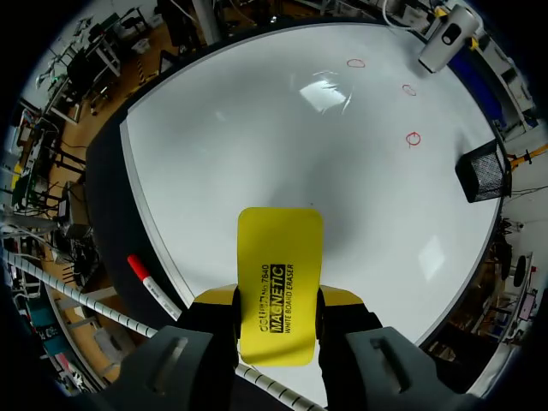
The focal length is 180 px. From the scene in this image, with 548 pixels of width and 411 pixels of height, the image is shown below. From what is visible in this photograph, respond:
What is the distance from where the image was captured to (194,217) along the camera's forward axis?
0.584 feet

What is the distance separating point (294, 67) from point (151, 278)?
344 millimetres

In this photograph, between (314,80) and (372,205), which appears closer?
(372,205)

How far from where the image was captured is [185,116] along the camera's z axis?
0.635 feet

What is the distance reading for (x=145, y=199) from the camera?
0.591ft

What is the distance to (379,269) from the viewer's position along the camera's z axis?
0.17m

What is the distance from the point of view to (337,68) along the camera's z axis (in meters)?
0.20

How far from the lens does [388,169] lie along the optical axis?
0.18 meters

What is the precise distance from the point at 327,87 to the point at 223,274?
0.26 meters

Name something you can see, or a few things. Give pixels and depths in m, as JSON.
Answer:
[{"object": "eraser", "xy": [281, 258], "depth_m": 0.093}]

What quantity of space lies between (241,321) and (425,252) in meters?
0.23

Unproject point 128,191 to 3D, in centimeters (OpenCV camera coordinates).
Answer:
(-20.6, -2.5, 18.3)

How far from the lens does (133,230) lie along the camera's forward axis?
178 millimetres

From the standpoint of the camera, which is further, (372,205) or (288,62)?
(288,62)

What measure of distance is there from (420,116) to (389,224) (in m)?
0.20

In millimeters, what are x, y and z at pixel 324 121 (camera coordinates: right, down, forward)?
(54, -105, 191)

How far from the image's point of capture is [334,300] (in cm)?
8.2
